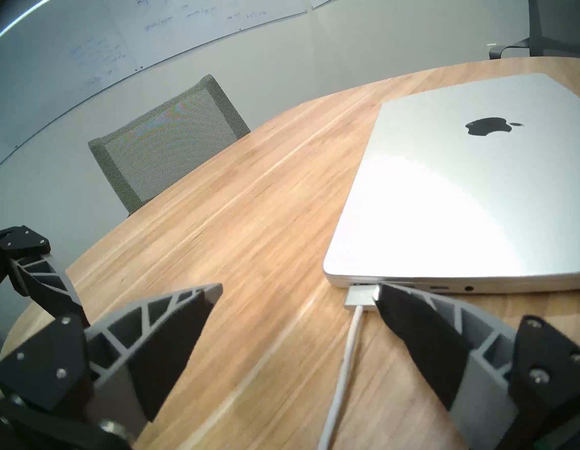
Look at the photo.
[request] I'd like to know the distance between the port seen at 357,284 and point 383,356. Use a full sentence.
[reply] In the real scene, the port seen at 357,284 and point 383,356 are separated by 0.036 m, point to point.
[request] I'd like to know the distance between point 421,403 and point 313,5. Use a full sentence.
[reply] In the real scene, point 421,403 and point 313,5 are separated by 2.888 m, point to point.
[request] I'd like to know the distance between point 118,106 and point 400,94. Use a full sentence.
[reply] In the real scene, point 118,106 and point 400,94 are separated by 1.616 m, point to point.
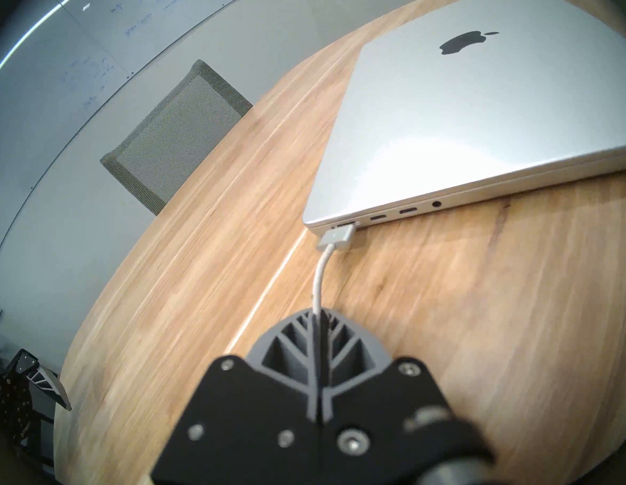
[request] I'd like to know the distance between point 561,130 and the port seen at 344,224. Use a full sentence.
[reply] In the real scene, point 561,130 and the port seen at 344,224 are separated by 0.103 m, point to point.
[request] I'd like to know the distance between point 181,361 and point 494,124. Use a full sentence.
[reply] In the real scene, point 181,361 and point 494,124 are separated by 0.230 m, point to point.
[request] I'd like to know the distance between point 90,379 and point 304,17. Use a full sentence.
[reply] In the real scene, point 90,379 and point 304,17 are separated by 2.652 m, point to point.
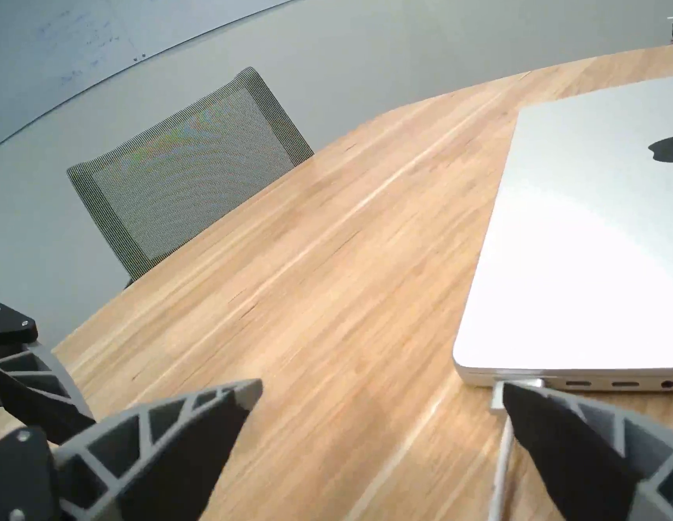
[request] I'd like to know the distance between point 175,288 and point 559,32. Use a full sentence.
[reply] In the real scene, point 175,288 and point 559,32 are separated by 2.312 m, point to point.
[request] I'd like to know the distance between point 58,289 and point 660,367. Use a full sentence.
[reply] In the real scene, point 58,289 and point 660,367 are separated by 1.790 m, point to point.
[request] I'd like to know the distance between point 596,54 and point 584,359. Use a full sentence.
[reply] In the real scene, point 596,54 and point 584,359 are separated by 2.346 m, point to point.
